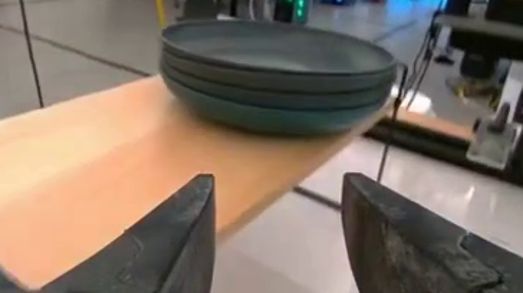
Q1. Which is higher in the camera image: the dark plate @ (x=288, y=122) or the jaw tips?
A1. the dark plate @ (x=288, y=122)

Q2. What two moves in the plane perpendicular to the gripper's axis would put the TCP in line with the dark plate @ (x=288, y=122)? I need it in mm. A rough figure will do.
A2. right by 24 millimeters and down by 61 millimeters

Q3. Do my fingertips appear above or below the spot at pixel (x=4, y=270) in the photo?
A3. above

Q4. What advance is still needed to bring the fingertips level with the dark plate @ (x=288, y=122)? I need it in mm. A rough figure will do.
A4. roughly 217 millimeters

